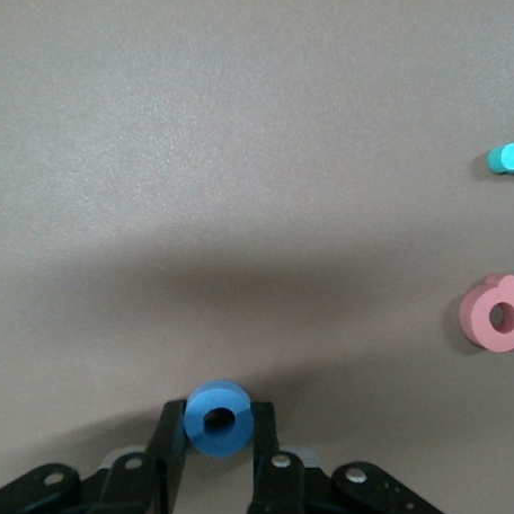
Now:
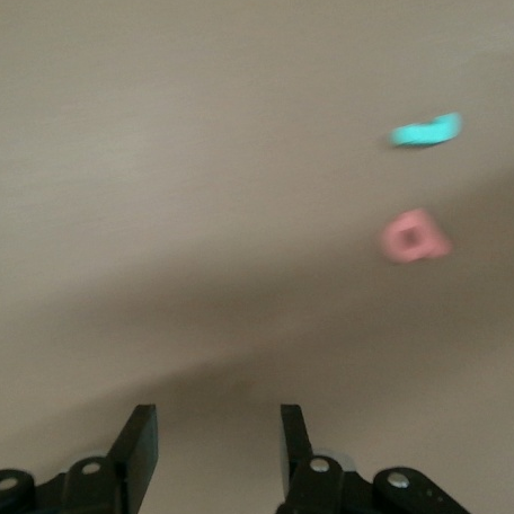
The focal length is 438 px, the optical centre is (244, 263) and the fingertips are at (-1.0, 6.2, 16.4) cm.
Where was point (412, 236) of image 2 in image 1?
[500, 315]
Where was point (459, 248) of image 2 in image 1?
out of view
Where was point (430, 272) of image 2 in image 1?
out of view
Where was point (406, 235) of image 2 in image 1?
[490, 312]
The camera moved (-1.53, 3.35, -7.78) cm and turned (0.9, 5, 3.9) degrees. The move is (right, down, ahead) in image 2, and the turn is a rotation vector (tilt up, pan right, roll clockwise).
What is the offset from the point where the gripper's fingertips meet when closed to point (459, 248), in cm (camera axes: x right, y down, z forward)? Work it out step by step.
In image 1: out of view, so can't triangulate
Depth by eye ~ 25.5 cm
Right of the camera = (x - centre x) * depth / focal length = (459 - 244) * 25.5 / 438 = 12.5 cm
Down from the camera = (y - centre y) * depth / focal length = (248 - 263) * 25.5 / 438 = -0.9 cm
Offset = (right, down, depth) - fingertips = (12.5, -0.9, 25.5) - (-1.0, 6.2, 16.4) = (13.5, -7.1, 9.1) cm
Between the fingers? no
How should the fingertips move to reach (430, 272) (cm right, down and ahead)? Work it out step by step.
In image 1: out of view, so can't triangulate
Depth by eye ~ 25.2 cm
Right of the camera = (x - centre x) * depth / focal length = (430 - 244) * 25.2 / 438 = 10.7 cm
Down from the camera = (y - centre y) * depth / focal length = (272 - 263) * 25.2 / 438 = 0.5 cm
Offset = (right, down, depth) - fingertips = (10.7, 0.5, 25.2) - (-1.0, 6.2, 16.4) = (11.7, -5.7, 8.8) cm
Between the fingers? no
